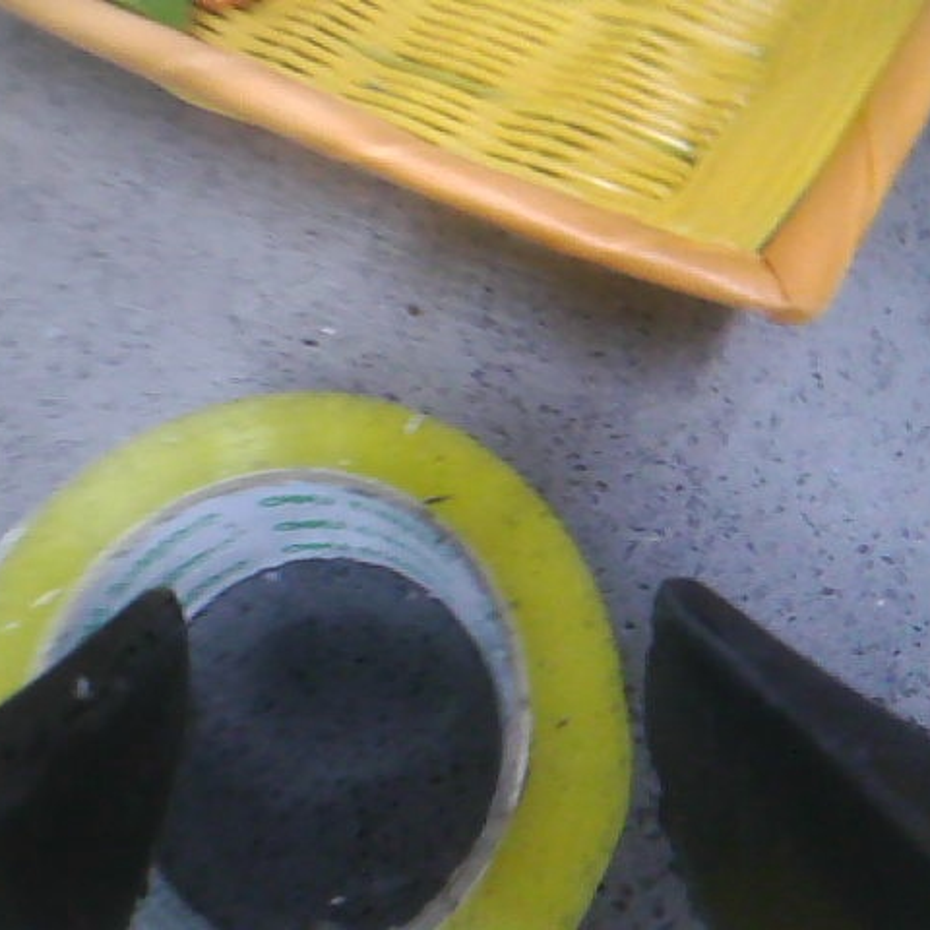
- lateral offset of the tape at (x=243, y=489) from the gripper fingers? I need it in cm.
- Best guess: 2.8 cm to the left.
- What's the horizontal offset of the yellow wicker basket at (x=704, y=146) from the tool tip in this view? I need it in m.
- Should be 0.077 m to the right.
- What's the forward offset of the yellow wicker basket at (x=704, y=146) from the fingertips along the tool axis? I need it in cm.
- That'd be 15.4 cm.
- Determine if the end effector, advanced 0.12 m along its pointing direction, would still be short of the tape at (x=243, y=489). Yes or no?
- no
